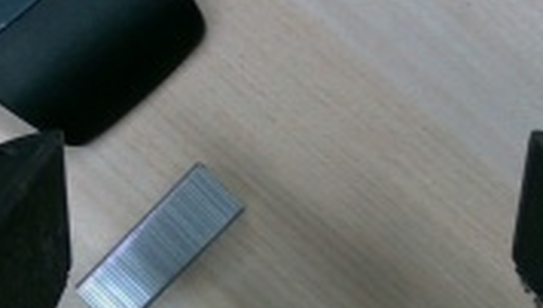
**Question:** Estimate depth: the spot at pixel (x=50, y=291).
**Answer:** 8.8 cm

**Question:** What distance is the spot at pixel (x=41, y=269) from the camera at?
**Answer:** 8.4 cm

**Question:** what is distance between the spot at pixel (x=41, y=269) and the spot at pixel (x=285, y=233)
**Answer:** 6.0 cm

**Question:** Is the spot at pixel (x=352, y=303) at less than 9.6 cm from the camera? Write 1 for yes and 0 for no.
**Answer:** 0

**Question:** What's the depth to the spot at pixel (x=428, y=68)?
**Answer:** 13.5 cm

**Question:** Is distance camera to the spot at pixel (x=343, y=77) smaller than 30 cm? Write 1 for yes and 0 for no.
**Answer:** 1

**Question:** Camera-to-spot at pixel (x=361, y=47) range?
**Answer:** 13.6 cm

